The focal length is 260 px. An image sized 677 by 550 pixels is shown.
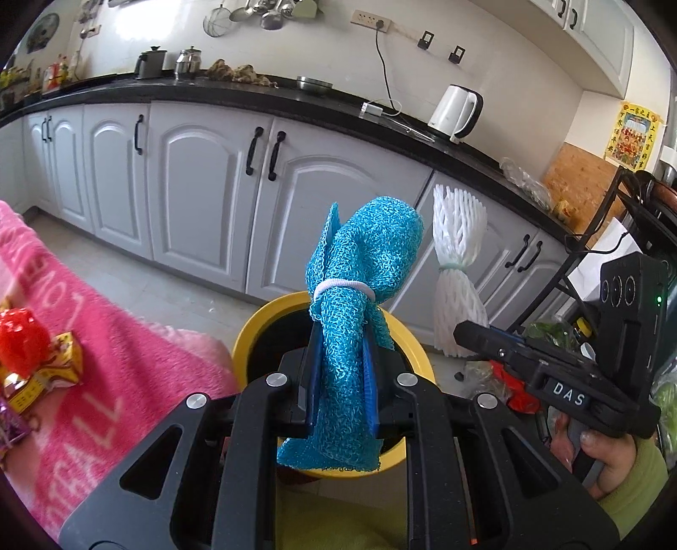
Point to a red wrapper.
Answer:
(20,342)

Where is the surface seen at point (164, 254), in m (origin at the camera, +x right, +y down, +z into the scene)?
(-0.635, -0.055, 0.797)

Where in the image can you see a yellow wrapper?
[47, 376]

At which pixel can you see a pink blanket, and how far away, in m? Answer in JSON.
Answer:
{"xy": [127, 372], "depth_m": 0.157}

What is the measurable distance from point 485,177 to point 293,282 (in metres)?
0.629

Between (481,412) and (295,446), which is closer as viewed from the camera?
(481,412)

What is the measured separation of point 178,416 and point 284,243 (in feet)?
2.252

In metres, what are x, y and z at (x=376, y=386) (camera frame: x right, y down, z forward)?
(0.012, 0.037, 0.076)

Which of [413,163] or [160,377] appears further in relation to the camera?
[413,163]

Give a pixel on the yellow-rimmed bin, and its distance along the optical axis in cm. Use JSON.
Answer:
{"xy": [249, 338], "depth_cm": 30.3}

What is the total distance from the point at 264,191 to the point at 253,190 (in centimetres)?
3.2

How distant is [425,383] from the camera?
0.247ft

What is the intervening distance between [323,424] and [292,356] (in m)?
0.030

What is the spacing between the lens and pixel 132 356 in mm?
174

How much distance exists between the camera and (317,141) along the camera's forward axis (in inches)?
21.34

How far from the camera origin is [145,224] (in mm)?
722

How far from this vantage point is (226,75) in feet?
2.406

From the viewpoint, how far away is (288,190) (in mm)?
626

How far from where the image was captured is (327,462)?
84 millimetres

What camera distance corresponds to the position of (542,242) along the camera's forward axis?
62.4 centimetres

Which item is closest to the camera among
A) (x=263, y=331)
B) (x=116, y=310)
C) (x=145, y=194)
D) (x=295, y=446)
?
(x=295, y=446)
